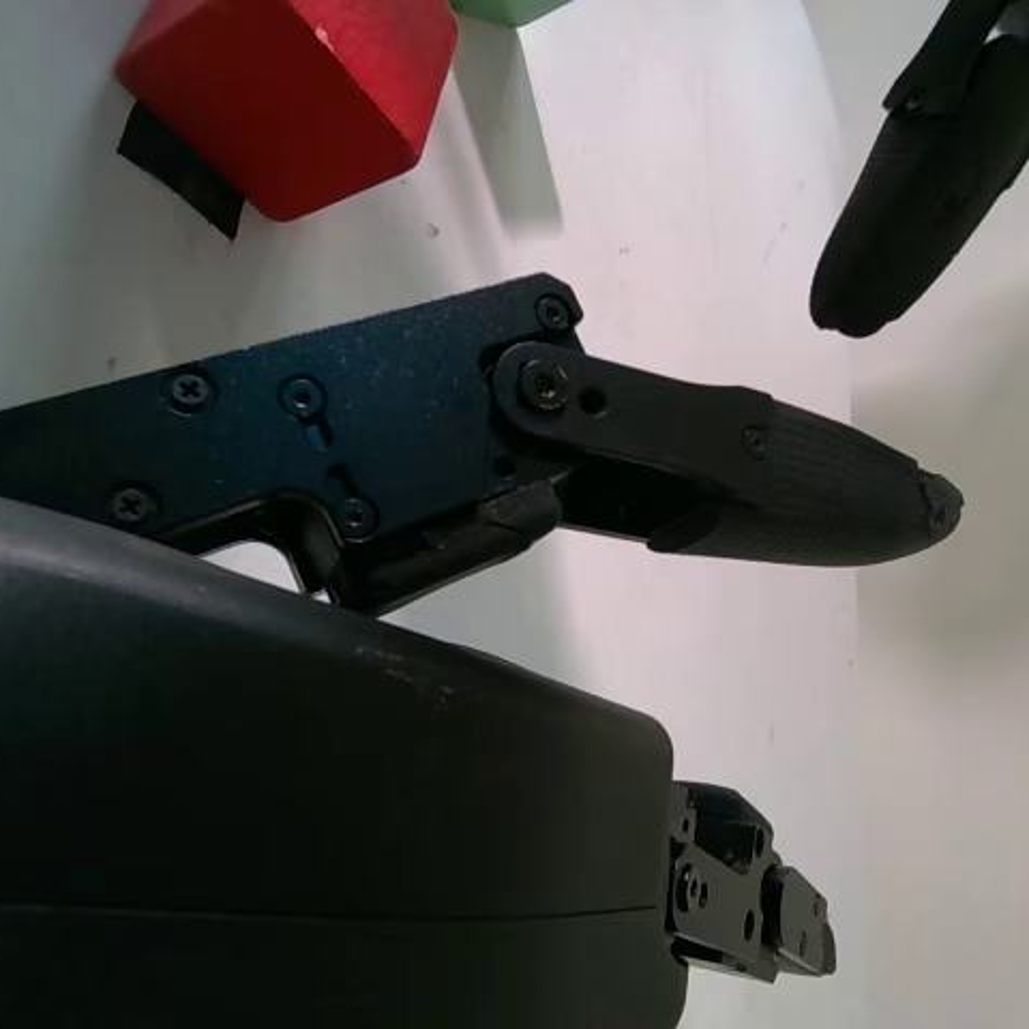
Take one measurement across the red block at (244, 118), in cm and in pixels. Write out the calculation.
Physical span ~ 6.1 cm
Edge pixels: (129, 118), (434, 118)
Span in pixels = 434 - 129 = 305 px
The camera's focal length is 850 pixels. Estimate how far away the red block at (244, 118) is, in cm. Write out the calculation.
Distance = focal length * physical span / span in pixels = 850 * 6.1 / 305 = 17.0 cm
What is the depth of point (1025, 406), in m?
0.588
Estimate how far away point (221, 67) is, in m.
0.160
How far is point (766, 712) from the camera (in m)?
0.364
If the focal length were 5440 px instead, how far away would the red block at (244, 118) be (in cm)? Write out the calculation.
Distance = focal length * physical span / span in pixels = 5440 * 6.1 / 305 = 108.8 cm
